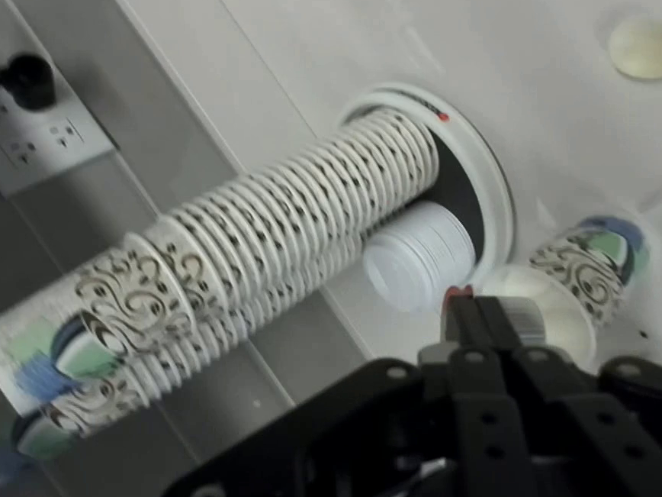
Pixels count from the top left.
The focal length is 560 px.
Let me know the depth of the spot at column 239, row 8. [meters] About 0.666 meters
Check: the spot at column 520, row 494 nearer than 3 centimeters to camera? No
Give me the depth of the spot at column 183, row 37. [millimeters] About 775 millimeters
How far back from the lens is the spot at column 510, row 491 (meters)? About 0.076 meters
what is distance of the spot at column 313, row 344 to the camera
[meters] About 0.704 meters
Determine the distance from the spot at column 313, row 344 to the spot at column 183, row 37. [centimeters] About 44.5 centimeters
